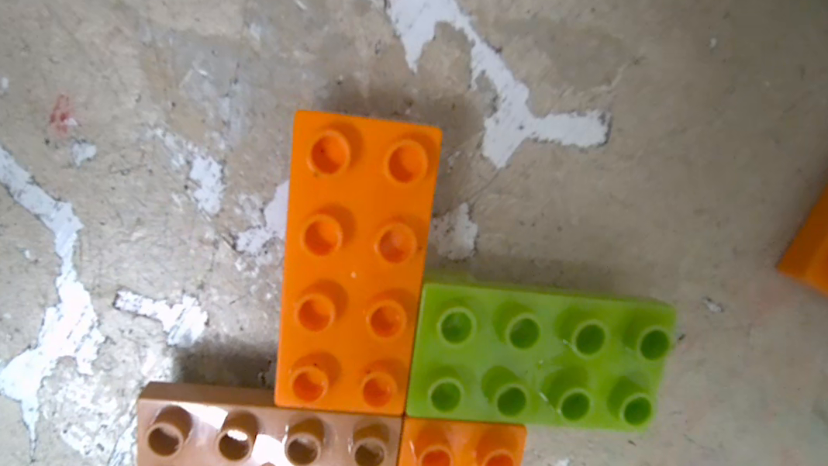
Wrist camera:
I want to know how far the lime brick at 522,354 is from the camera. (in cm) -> That's 12.6cm.
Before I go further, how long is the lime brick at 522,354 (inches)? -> It's 2.5in long.
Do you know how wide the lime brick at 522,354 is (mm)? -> It measures about 32mm.
